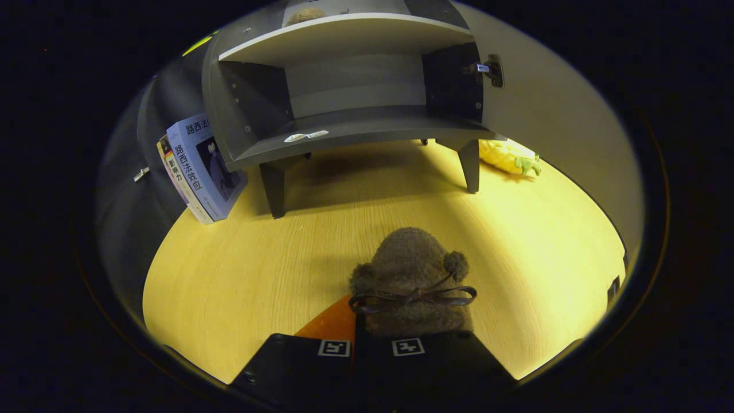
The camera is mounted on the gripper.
What's the depth to the pale wood-grain tabletop at pixel 229,276? Use mm. Leave out the unit.
208
Does the gap between the lens and the point at 235,320 exceed 71 mm?
yep
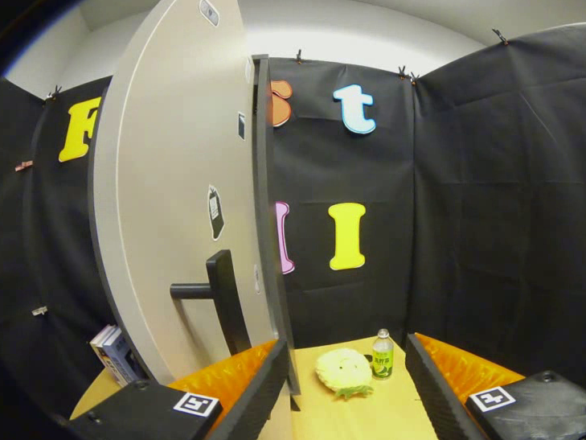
What's the depth to the small bottle at pixel 383,355? Use mm. Leave out the unit.
620
Does the gap between the lens and the point at 397,184 exceed 2000 mm?
nope
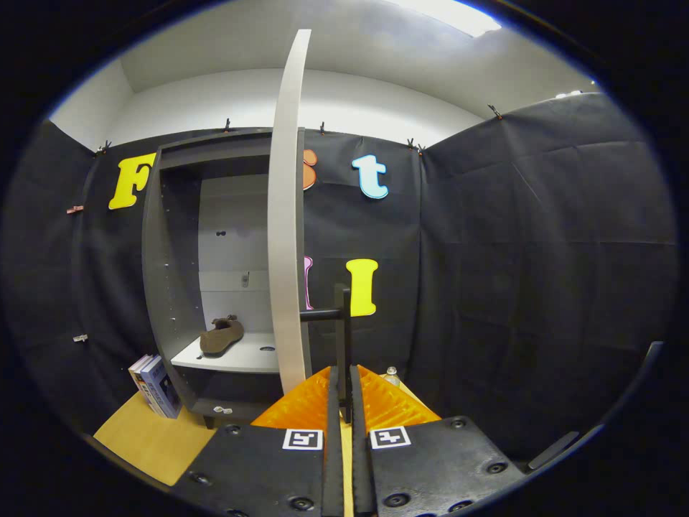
What's the depth to the dark shoe cabinet at pixel 164,273? Use mm. Leave out the unit.
456
Does the gap between the lens and the point at 396,160 exceed 2000 mm?
nope
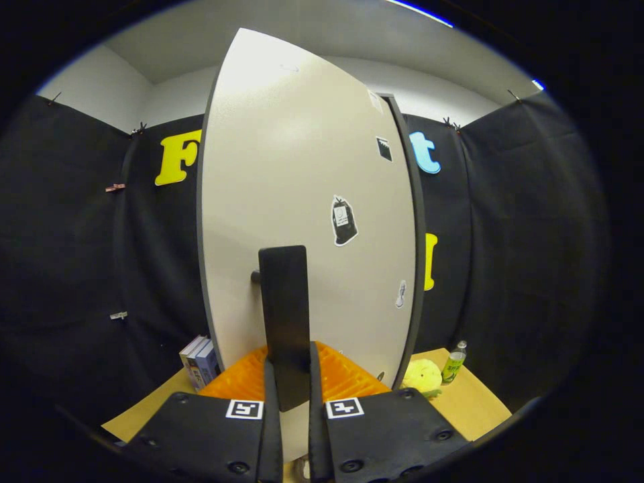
What's the depth to the point at 148,359? Use mm. Leave out the unit.
674
Does the gap between the lens and the point at 167,354 exceed 1200 mm?
nope
